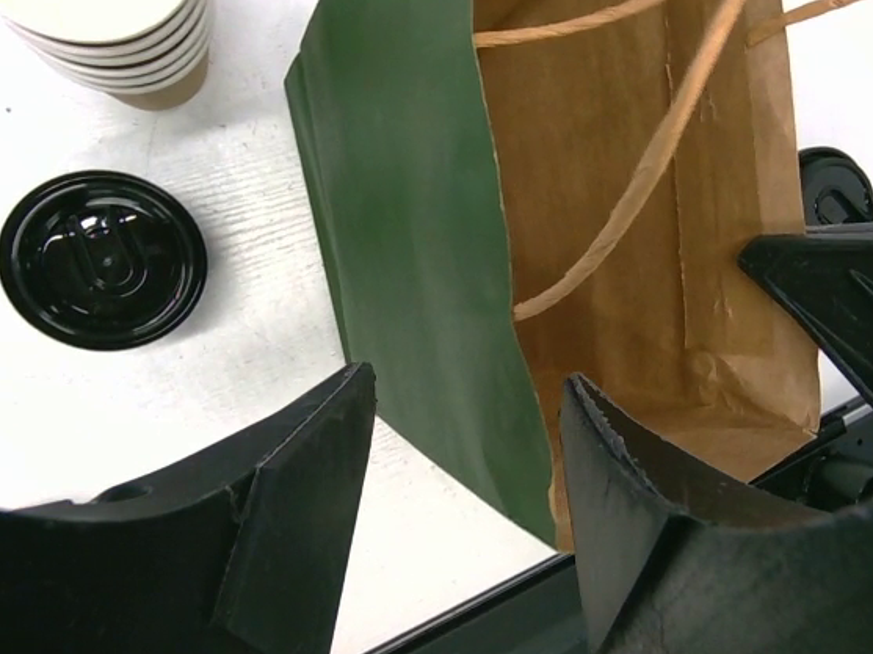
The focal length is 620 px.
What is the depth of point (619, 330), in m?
0.290
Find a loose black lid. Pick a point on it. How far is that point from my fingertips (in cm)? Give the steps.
Where the fingertips would meet: at (464, 382), depth ~ 14.9 cm
Loose black lid: at (102, 257), depth ~ 31.3 cm
Ahead = object depth - fingertip depth = 31.3 - 14.9 = 16.4 cm
Right of the fingertips ~ -19.2 cm
Down from the fingertips ~ -4.5 cm
Total distance = sqrt(ahead**2 + right**2 + down**2) = sqrt(16.4**2 + (-19.2)**2 + (-4.5)**2) = 25.6 cm
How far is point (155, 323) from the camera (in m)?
0.321
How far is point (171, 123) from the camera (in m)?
0.382
